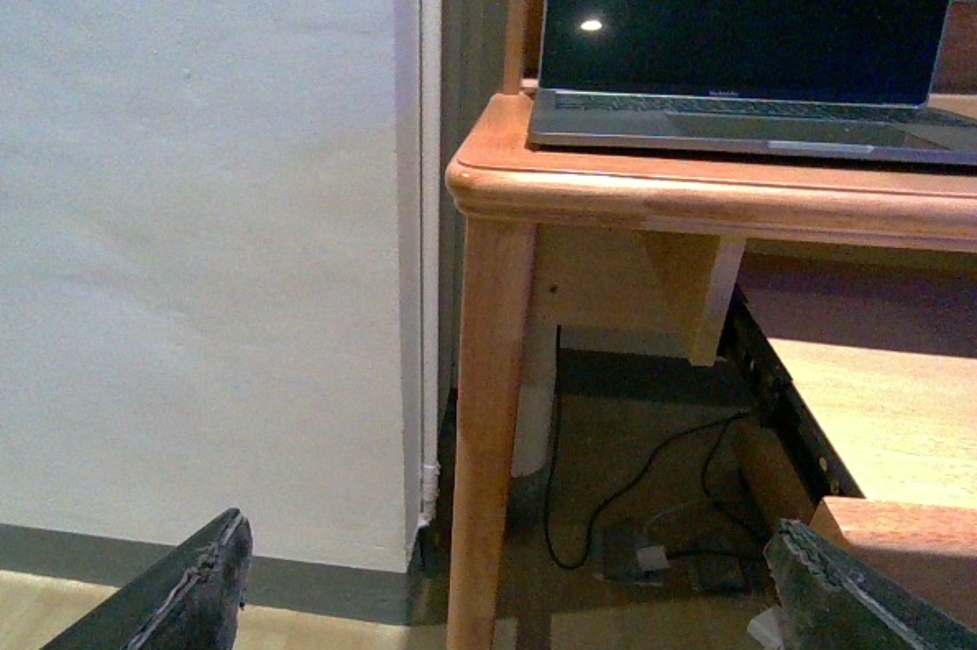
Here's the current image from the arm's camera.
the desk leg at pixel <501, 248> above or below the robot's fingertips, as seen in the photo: Above.
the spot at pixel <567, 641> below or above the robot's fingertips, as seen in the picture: Below.
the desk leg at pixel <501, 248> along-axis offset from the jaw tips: 11 inches.
